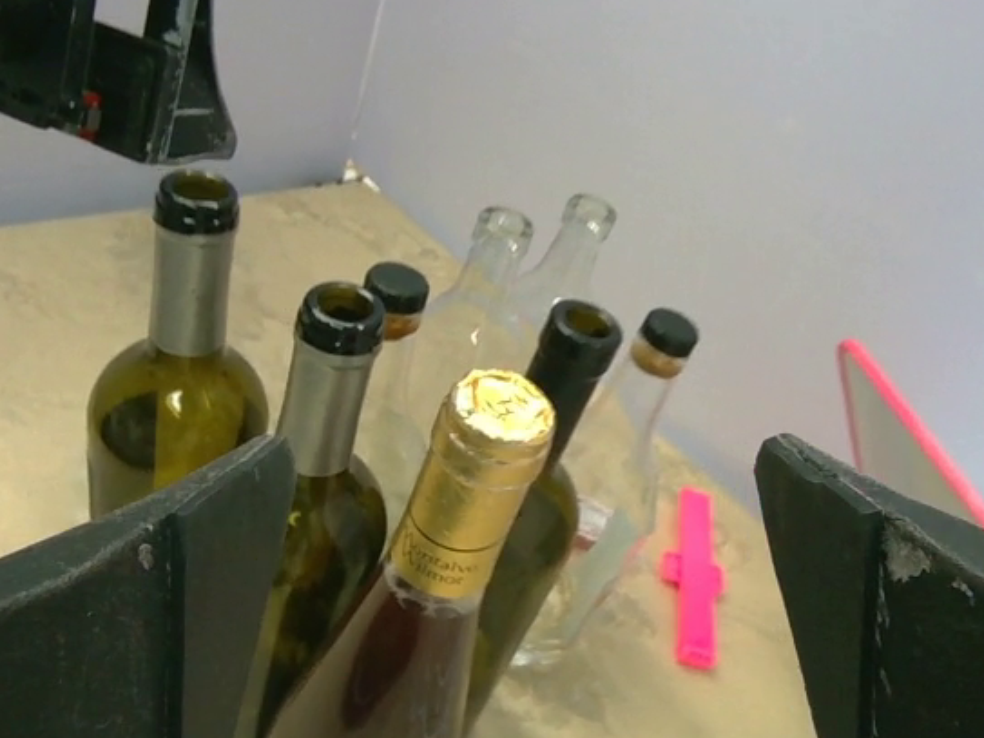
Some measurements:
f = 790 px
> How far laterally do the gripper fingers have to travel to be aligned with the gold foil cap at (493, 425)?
Left by 0.008m.
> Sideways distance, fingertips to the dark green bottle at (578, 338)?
Right by 0.018m.
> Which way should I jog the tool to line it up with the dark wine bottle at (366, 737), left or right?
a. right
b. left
b.
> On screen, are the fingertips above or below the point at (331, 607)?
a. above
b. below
a.
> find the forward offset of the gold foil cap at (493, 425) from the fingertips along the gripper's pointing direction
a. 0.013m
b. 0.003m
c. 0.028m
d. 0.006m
c.
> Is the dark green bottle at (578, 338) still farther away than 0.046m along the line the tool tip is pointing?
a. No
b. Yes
b.
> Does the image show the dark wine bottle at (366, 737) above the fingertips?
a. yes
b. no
b.
